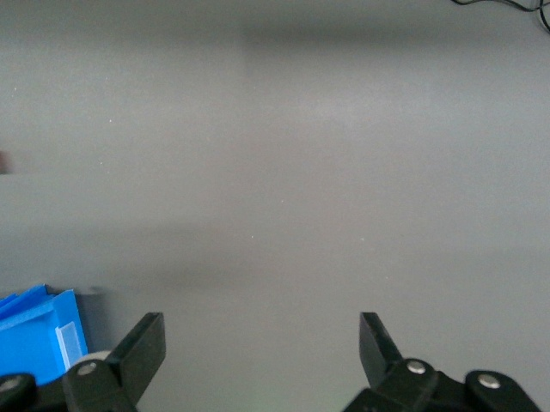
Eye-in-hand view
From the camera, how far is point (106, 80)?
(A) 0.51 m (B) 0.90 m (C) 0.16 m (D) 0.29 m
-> (A)
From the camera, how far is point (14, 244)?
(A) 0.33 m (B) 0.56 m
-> (B)
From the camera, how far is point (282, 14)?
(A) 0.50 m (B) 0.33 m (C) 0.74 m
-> (A)
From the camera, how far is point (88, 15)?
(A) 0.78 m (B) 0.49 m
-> (B)
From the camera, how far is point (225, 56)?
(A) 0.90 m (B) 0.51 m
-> (B)
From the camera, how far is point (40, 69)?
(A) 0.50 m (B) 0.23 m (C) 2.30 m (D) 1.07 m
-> (A)
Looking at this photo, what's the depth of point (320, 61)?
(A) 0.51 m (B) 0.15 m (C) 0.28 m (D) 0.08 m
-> (A)
